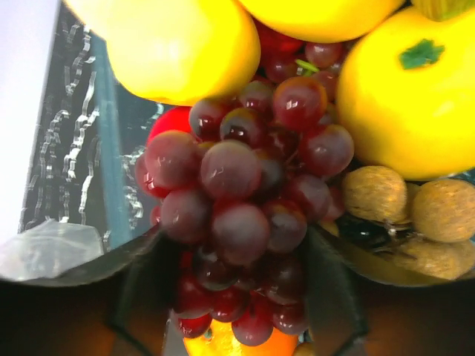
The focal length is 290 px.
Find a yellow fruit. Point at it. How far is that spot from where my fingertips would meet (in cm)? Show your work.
Where the fingertips would meet: at (236, 219), depth ≈ 14.9 cm
Yellow fruit: at (180, 52), depth ≈ 13.4 cm
Ahead = object depth − fingertip depth = 13.4 − 14.9 = -1.5 cm
Right of the fingertips ≈ -2.6 cm
Down from the fingertips ≈ -7.9 cm
Total distance = √(ahead² + right² + down²) = √((-1.5)² + (-2.6)² + (-7.9)²) = 8.5 cm
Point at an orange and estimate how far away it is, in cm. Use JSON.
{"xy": [223, 344], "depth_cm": 15.6}
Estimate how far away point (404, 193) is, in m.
0.135
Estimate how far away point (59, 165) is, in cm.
38.3
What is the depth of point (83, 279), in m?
0.066
